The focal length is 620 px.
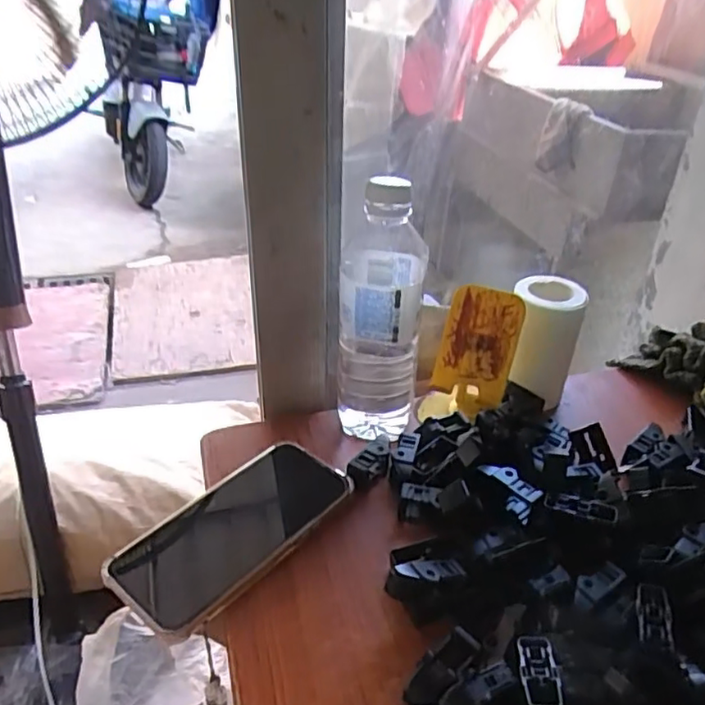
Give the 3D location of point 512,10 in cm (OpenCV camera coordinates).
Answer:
(49.3, -104.9, 194.3)

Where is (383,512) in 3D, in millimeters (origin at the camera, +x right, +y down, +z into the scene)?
(23, 122, 465)

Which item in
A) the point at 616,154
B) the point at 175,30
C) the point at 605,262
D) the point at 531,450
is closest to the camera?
the point at 531,450

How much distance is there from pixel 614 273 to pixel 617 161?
261 mm

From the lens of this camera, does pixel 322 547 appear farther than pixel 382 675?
Yes

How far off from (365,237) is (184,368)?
53.07 inches

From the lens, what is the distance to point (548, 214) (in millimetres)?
1406

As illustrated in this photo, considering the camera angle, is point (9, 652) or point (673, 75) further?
point (673, 75)

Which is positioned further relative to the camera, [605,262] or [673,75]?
[673,75]

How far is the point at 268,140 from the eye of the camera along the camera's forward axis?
1.520 feet

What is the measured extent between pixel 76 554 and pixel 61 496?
94mm

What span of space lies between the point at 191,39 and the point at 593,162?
177.5 cm

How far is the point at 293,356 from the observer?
0.549 meters

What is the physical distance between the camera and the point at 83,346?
1761 millimetres

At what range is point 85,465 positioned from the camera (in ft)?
3.295

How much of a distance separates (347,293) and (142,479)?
68.5cm

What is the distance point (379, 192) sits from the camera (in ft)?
1.430

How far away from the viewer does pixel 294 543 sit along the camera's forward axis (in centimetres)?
42.6

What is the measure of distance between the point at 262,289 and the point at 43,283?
177.3 cm

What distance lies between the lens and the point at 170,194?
2716 millimetres

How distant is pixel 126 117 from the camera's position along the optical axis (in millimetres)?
2560

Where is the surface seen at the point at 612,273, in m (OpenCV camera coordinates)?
(0.584, -0.177, 1.384)

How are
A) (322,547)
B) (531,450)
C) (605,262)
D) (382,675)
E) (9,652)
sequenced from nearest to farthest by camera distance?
(382,675) < (322,547) < (531,450) < (9,652) < (605,262)
